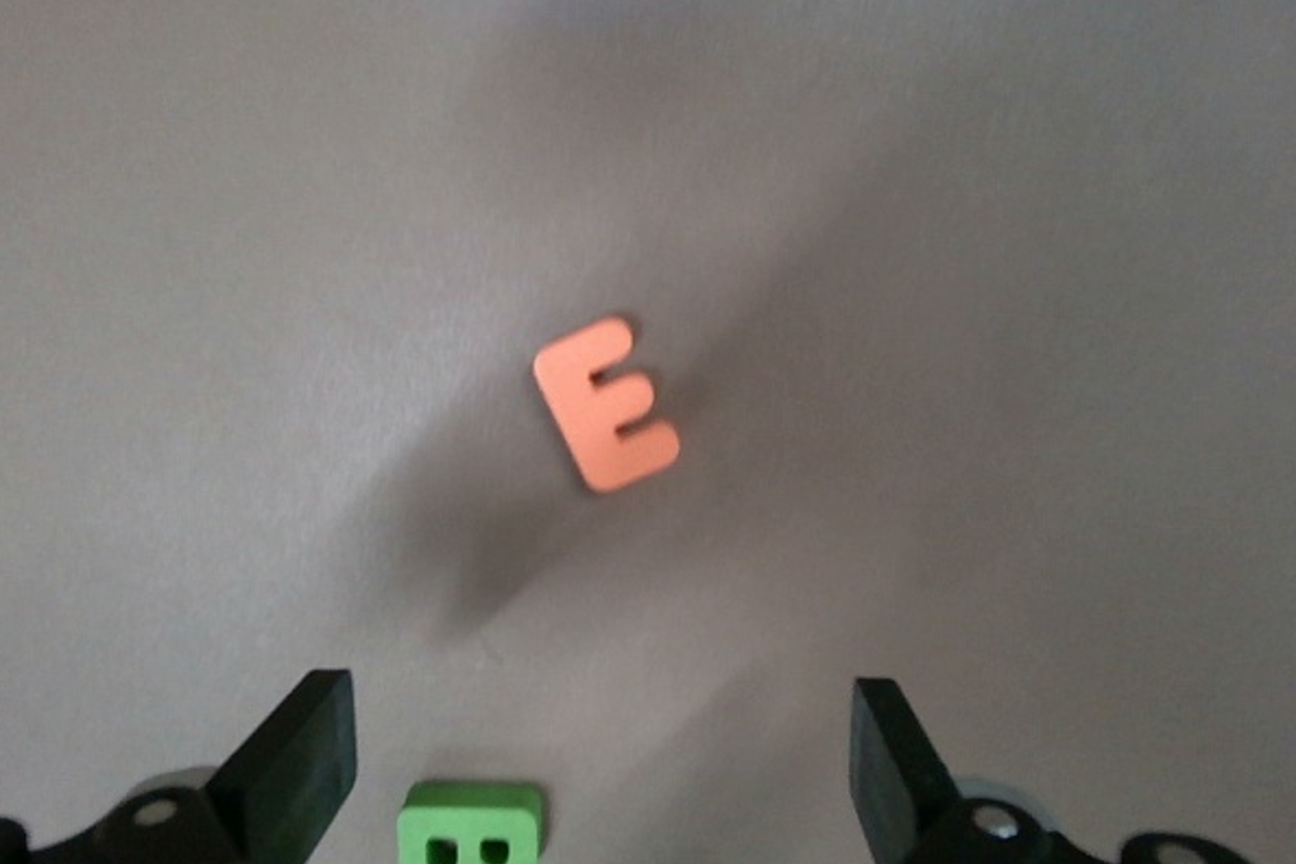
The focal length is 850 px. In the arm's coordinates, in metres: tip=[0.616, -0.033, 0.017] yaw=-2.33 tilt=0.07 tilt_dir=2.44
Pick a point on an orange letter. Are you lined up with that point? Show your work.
Orange letter: pixel (590, 409)
Where the gripper would land: (609, 664)
Gap right in the picture ≈ -0.002 m
Gap up in the picture ≈ 0.059 m
Picture right, in the arm's axes = (cos(yaw), sin(yaw)) = (cos(-2.33), sin(-2.33)) = (-0.688, -0.725)
Picture up, in the arm's axes = (-sin(yaw), cos(yaw)) = (0.725, -0.688)
Move = gap right × picture right + gap up × picture up = -0.002 × (-0.688, -0.725) + 0.059 × (0.725, -0.688) = (0.044, -0.039) m
Goal = tip + move = (0.616, -0.033) + (0.044, -0.039) = (0.660, -0.072) m
Distance to move = √(0.044² + (-0.039)²) = 0.059 m
Lined up (within 0.02 m)? 0.059 ≥ 0.02, so no
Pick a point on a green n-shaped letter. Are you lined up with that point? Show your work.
Green n-shaped letter: pixel (468, 834)
Where the gripper would land: (609, 664)
Gap right in the picture ≈ -0.033 m
Gap up in the picture ≈ -0.037 m
Picture right, in the arm's axes = (cos(yaw), sin(yaw)) = (cos(-2.33), sin(-2.33)) = (-0.688, -0.725)
Picture up, in the arm's axes = (-sin(yaw), cos(yaw)) = (0.725, -0.688)
Move = gap right × picture right + gap up × picture up = -0.033 × (-0.688, -0.725) + (-0.037) × (0.725, -0.688) = (-0.004, 0.049) m
Goal = tip + move = (0.616, -0.033) + (-0.004, 0.049) = (0.612, 0.016) m
Distance to move = √((-0.004)² + 0.049²) = 0.049 m
Lined up (within 0.02 m)? 0.049 ≥ 0.02, so no
